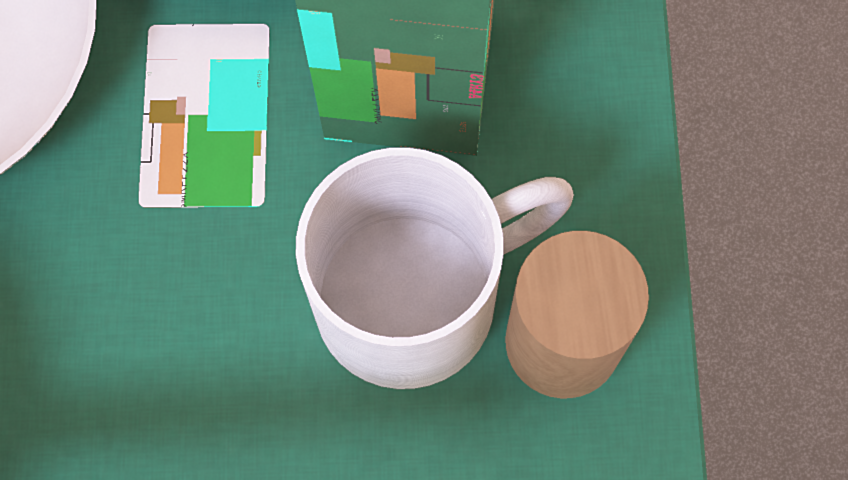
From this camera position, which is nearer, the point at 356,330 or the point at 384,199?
the point at 356,330

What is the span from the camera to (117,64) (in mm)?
612

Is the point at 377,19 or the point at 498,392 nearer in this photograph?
the point at 377,19

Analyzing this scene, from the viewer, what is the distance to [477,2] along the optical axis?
46.0cm

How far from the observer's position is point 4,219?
59.1 centimetres

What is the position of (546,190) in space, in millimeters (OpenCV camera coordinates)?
(46, -19, 521)

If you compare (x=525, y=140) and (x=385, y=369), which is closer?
(x=385, y=369)

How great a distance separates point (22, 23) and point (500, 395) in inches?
10.57

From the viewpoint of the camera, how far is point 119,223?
59.0cm

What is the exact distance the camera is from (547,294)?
0.500 metres

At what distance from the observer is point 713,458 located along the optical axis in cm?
141.0

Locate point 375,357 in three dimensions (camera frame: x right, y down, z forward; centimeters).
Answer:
(-1.8, 4.4, 51.5)

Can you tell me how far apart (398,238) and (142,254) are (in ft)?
0.358

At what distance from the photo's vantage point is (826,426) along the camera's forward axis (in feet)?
4.653

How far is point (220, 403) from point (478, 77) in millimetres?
172

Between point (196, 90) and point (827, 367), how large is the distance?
3.280 feet

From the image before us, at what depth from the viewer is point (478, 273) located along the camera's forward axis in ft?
1.897

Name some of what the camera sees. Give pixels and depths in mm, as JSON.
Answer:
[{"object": "mug", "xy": [412, 261], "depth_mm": 580}]
